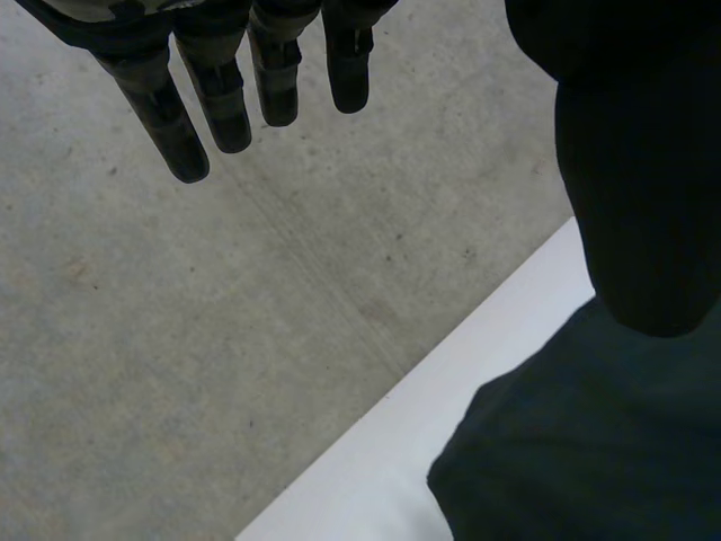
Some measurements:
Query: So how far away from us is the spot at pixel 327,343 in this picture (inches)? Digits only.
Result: 25.6
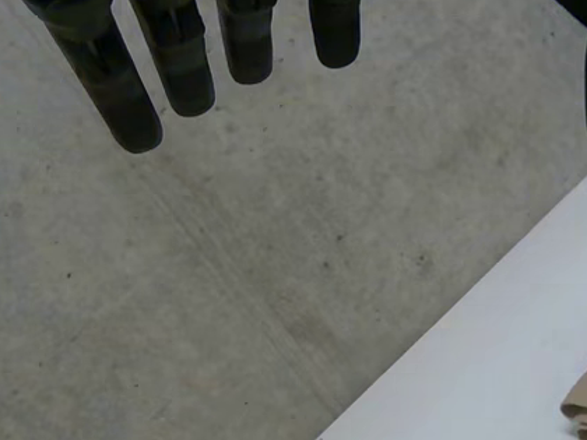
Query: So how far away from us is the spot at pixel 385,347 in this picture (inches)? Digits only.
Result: 26.8
